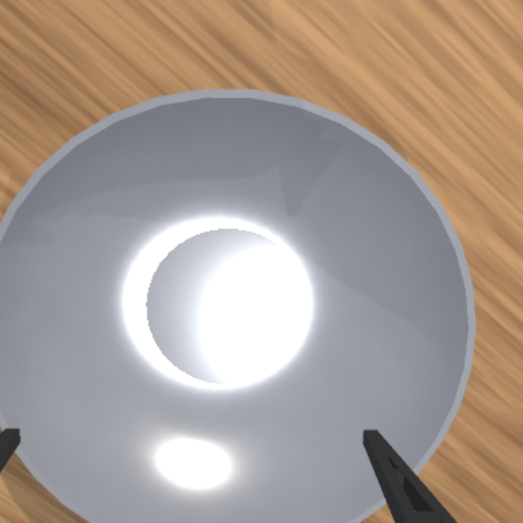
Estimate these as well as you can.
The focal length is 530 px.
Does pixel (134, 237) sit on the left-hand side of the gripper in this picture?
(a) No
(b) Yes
b
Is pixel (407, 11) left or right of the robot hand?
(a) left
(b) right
b
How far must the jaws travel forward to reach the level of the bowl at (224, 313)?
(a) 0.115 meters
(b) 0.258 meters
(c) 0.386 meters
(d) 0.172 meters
a
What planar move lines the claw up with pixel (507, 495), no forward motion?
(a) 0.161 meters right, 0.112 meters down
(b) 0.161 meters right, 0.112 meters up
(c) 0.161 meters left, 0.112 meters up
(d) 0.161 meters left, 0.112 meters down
a
